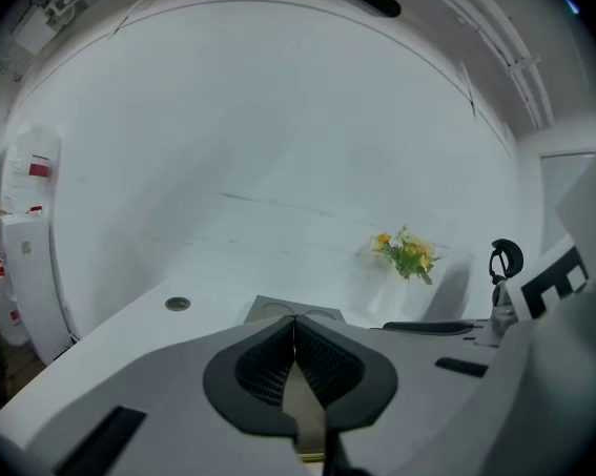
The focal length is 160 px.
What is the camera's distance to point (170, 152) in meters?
0.36

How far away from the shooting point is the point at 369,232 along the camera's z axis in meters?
0.49

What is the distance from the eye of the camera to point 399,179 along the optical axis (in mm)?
485

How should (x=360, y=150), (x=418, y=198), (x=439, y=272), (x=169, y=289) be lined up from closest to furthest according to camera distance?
1. (x=169, y=289)
2. (x=360, y=150)
3. (x=418, y=198)
4. (x=439, y=272)

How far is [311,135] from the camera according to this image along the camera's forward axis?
0.42 metres

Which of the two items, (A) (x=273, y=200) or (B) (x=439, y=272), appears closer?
(A) (x=273, y=200)

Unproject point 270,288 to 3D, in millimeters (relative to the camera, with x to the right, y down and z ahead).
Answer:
(-82, 151, 458)

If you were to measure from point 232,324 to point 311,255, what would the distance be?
0.28 m

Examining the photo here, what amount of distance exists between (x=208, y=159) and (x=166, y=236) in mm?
260

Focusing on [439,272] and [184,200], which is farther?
[439,272]

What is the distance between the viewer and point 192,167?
383mm

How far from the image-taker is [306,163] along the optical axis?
432mm

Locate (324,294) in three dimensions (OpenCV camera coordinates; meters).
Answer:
(0.085, 0.182, 0.488)

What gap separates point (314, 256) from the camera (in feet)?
1.53

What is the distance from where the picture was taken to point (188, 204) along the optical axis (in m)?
0.39

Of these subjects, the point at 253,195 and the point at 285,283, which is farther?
the point at 285,283

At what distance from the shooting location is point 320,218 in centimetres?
45.6

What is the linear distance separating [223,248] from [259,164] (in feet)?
0.84

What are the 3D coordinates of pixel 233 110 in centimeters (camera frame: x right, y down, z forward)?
(-18.8, -38.0, 38.0)

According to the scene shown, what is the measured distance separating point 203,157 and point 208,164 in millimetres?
29

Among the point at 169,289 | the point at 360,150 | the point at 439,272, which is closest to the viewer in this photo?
the point at 169,289

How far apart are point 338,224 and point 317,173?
0.527 ft

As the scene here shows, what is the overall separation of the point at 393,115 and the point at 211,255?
79.1 cm
